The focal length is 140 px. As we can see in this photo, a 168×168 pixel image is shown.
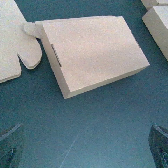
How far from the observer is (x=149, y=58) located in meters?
0.502

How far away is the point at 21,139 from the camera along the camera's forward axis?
9.1 centimetres

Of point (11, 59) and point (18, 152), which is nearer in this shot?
point (18, 152)

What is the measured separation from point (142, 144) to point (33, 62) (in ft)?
1.165

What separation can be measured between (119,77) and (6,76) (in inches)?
10.92

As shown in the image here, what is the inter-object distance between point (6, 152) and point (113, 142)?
1.015 ft

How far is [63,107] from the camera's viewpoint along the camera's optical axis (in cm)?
33.4

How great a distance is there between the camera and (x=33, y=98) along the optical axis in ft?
1.048

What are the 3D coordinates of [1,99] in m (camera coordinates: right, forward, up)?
(-0.178, 0.298, -0.034)

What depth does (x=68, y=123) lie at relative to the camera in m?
0.324

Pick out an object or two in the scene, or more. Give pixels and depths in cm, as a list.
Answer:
- box [32, 58]: 34.6 cm

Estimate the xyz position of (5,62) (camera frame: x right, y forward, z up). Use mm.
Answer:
(-185, 325, 51)

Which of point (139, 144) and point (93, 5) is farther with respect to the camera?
point (93, 5)

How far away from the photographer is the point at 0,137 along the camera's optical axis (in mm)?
72

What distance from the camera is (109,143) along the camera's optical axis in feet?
1.106

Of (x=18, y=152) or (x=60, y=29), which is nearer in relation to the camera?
(x=18, y=152)

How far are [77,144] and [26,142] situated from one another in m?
0.110

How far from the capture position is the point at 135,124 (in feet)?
1.250
